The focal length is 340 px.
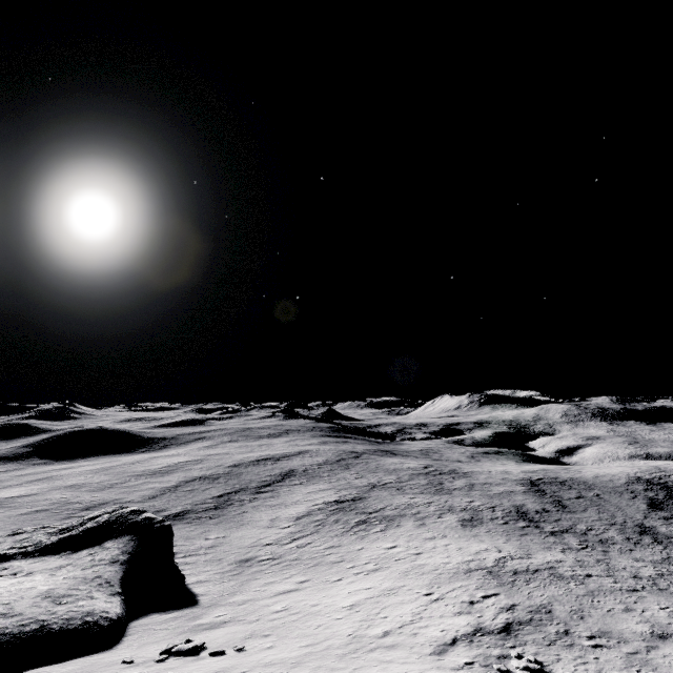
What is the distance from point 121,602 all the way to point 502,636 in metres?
22.5

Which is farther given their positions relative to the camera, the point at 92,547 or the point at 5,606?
the point at 92,547

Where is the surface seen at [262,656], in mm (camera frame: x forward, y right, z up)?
(14898, -3282, -14177)

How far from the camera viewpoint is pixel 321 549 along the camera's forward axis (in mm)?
33312

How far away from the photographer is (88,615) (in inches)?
742

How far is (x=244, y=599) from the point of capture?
906 inches

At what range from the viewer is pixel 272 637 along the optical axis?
16.9 m

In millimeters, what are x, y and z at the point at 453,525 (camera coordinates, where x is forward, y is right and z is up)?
(37125, 12936, -20825)

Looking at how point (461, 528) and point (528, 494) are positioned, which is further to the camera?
point (528, 494)

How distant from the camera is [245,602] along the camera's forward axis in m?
22.6

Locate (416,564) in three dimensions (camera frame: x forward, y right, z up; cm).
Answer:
(2661, 636, -1800)

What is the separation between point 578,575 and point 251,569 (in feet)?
84.7

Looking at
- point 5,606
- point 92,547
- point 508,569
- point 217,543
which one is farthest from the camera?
point 217,543

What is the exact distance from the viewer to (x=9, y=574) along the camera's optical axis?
2517cm

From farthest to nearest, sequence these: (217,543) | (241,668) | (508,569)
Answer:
(217,543) → (508,569) → (241,668)

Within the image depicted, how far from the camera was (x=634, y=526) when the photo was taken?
3741cm

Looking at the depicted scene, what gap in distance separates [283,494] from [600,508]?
44.2 m

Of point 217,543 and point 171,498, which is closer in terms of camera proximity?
point 217,543

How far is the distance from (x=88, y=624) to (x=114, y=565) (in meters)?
8.45

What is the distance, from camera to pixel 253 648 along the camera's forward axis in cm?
1600

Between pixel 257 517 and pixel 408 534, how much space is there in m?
21.5

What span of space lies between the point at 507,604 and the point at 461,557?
28.0ft

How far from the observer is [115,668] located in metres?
14.7
